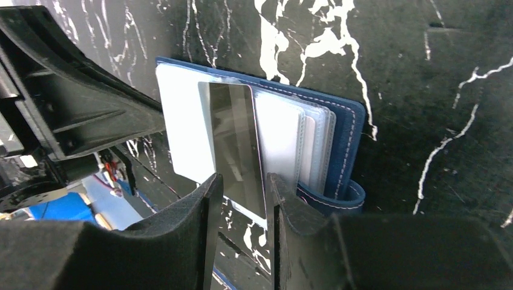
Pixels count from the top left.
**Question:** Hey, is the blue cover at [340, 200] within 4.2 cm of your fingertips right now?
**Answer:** no

